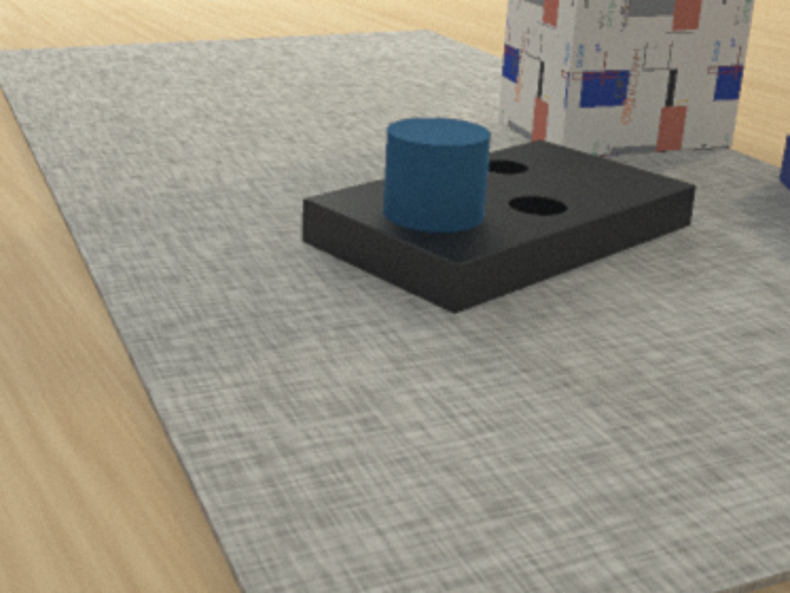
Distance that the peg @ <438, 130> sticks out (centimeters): 2.5
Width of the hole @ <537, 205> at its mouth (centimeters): 1.7
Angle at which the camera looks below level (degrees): 24
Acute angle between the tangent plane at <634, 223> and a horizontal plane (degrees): 90
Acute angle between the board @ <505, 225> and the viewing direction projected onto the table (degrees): 45
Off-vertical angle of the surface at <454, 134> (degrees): 89
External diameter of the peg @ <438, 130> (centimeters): 2.9
